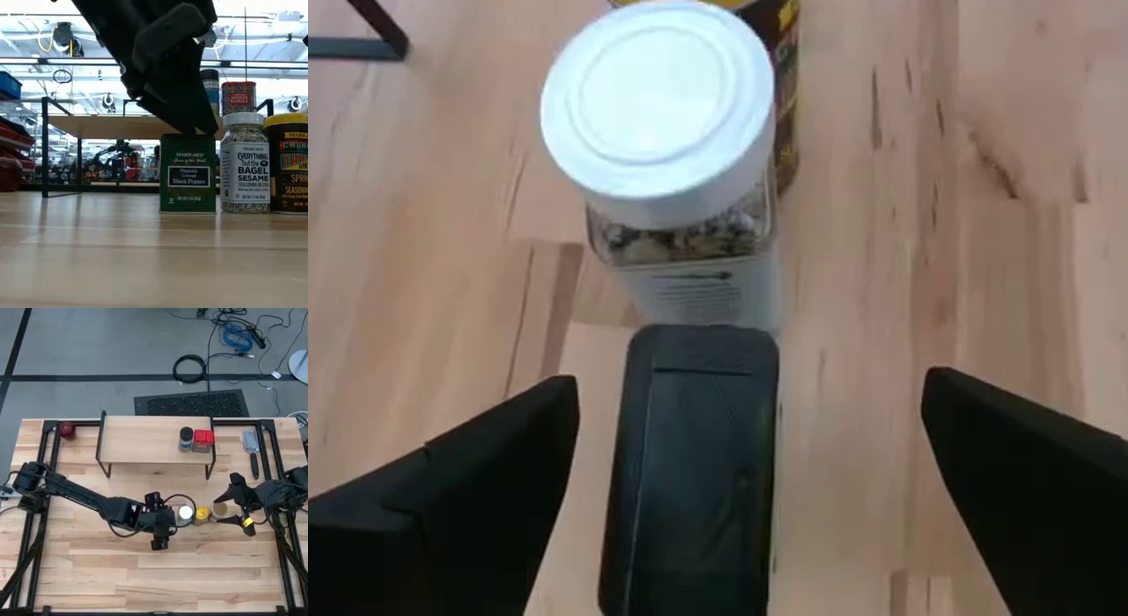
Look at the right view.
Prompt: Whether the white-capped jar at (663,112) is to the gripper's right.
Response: nope

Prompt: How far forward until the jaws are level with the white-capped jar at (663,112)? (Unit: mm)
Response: 17 millimetres

